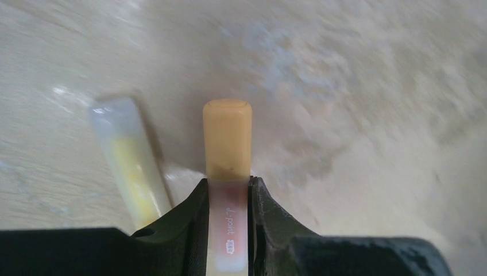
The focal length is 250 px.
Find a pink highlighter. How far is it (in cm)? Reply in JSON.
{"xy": [227, 113], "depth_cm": 11.3}
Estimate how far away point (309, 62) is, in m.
0.143
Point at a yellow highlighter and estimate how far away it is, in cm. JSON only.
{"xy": [117, 123], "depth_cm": 12.2}
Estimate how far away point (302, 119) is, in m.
0.158
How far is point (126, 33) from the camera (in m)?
0.115
